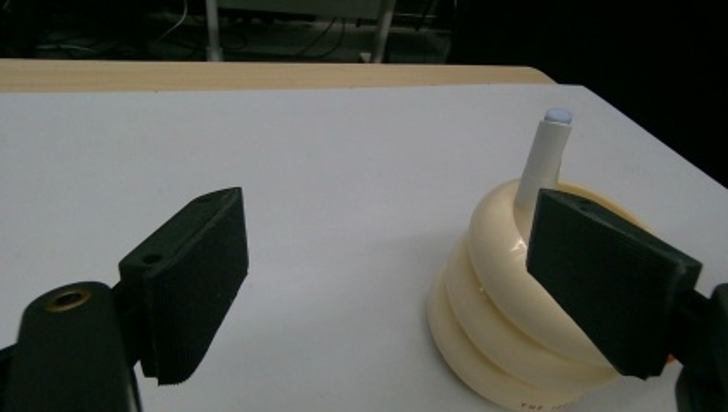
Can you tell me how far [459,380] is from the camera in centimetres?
21.6

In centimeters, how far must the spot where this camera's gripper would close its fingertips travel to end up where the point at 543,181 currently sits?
9.4

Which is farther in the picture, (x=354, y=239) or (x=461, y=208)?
(x=461, y=208)

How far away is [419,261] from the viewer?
10.69 inches

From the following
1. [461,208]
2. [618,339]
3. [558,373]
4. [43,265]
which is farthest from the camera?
[461,208]

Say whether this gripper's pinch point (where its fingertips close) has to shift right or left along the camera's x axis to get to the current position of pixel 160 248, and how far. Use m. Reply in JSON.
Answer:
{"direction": "left", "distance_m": 0.049}

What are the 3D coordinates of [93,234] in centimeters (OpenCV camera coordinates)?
(-17.0, 1.8, 23.3)

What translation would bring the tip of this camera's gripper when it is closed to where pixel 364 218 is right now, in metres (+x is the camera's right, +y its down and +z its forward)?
(-0.009, 0.004, 0.177)

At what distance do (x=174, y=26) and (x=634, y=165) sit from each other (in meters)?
1.69

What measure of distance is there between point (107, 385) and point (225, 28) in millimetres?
2035

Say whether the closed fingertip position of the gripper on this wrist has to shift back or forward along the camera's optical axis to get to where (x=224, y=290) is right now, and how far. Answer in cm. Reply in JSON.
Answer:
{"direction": "back", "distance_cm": 2.7}

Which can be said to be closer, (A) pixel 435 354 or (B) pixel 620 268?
(B) pixel 620 268

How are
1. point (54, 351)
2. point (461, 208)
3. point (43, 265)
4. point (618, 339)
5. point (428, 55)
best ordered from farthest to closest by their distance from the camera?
point (428, 55)
point (461, 208)
point (43, 265)
point (618, 339)
point (54, 351)

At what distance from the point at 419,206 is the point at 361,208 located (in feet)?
0.17

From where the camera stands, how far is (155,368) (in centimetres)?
6.8

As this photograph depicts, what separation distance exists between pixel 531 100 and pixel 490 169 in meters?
0.19

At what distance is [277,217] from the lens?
0.27 meters

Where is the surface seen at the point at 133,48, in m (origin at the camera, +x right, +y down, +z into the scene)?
(-0.899, -0.615, 1.447)

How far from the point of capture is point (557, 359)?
0.16 m

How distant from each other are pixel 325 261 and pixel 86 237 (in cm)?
15.0

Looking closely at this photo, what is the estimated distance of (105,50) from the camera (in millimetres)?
1418

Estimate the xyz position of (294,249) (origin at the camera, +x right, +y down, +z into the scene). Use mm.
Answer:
(-47, 31, 257)

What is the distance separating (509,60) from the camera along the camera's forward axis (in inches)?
48.27

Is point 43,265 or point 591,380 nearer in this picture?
point 591,380

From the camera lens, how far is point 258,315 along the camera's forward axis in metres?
0.22

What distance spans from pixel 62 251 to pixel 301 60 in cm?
165.4

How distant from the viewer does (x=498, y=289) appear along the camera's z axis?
0.543ft
